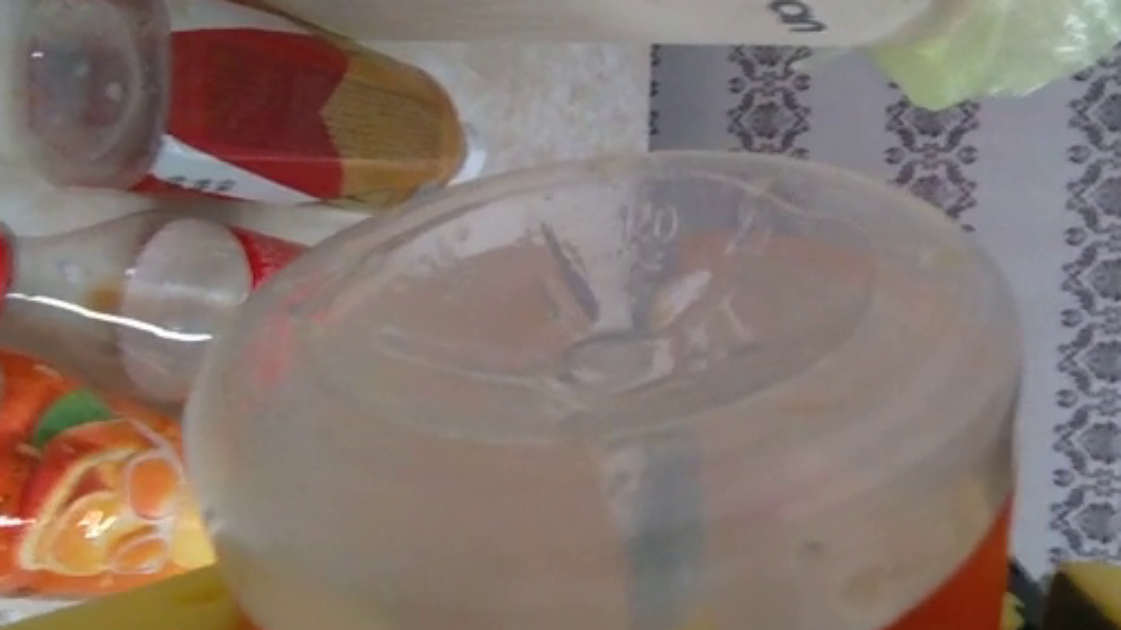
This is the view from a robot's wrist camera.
[request] Can you estimate how wide the bottle @ column 167, row 88 actually is? I need it in cm.
[reply] It's about 6.0cm across.
[request] camera to the bottle @ column 167, row 88 distance pls
I need it in cm.
[reply] 24.8cm from the camera.
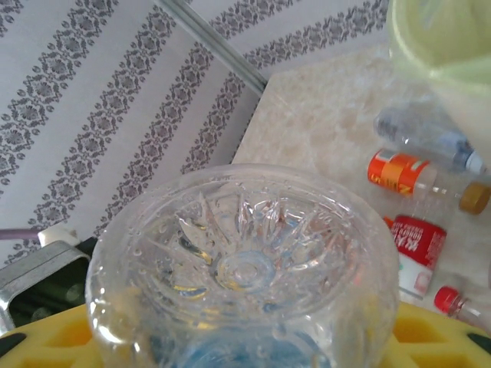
[request] Can you estimate how wide the orange-label bottle @ column 393, row 170 actually is? I need it in cm.
[reply] It's about 7.1cm across.
[request] camera to the orange-label bottle @ column 393, row 170 distance pls
I need it in cm.
[reply] 43.3cm from the camera.
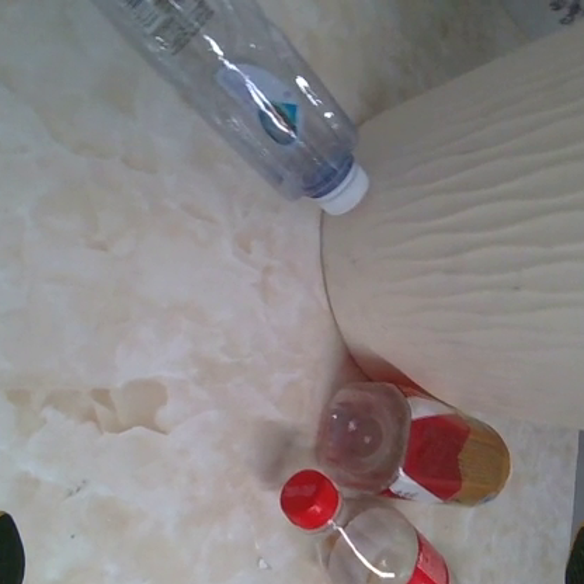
[request] camera to the red cap @ column 309, row 497 distance pls
I need it in cm.
[reply] 29.3cm from the camera.
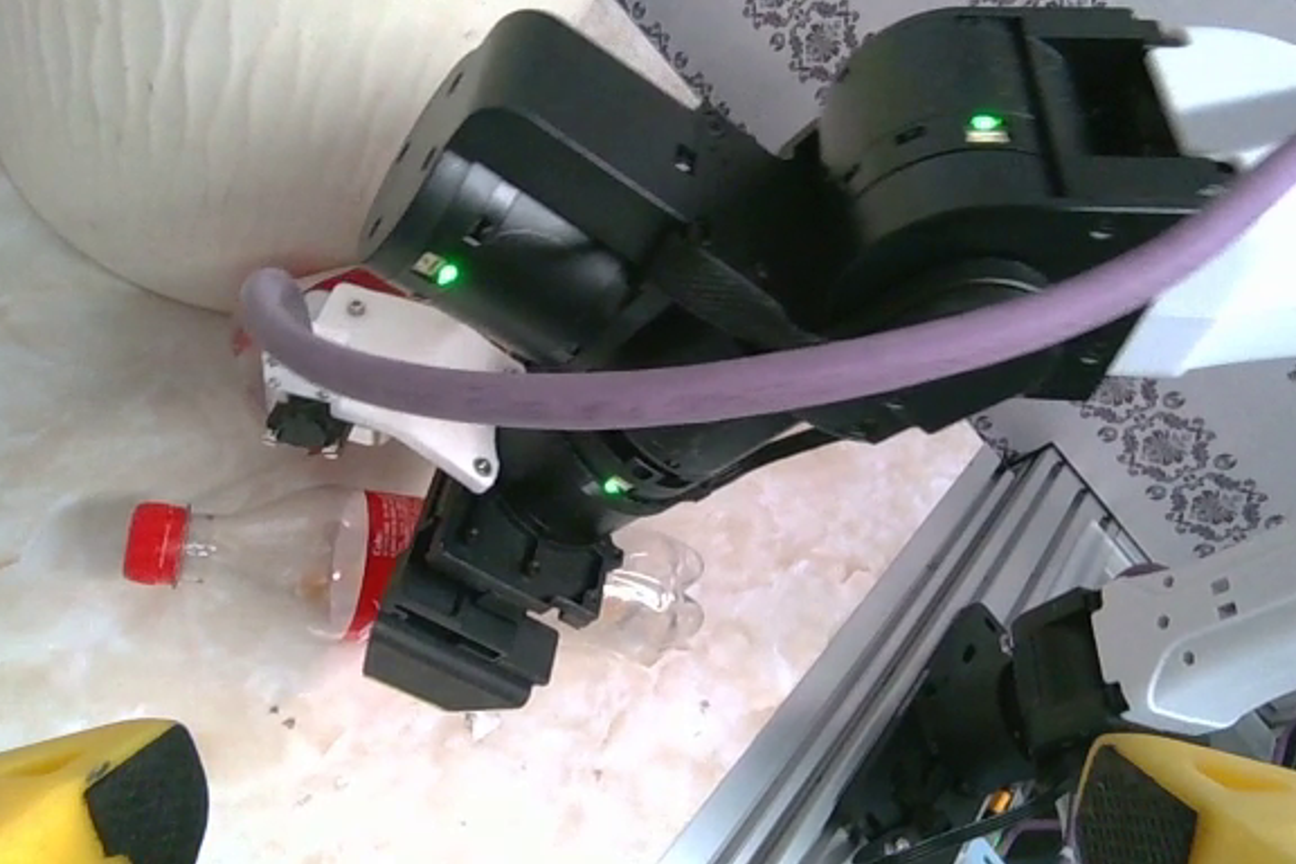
[request] camera to the red-labelled bottle @ column 325, row 543 distance pls
I need it in cm.
[reply] 36.2cm from the camera.
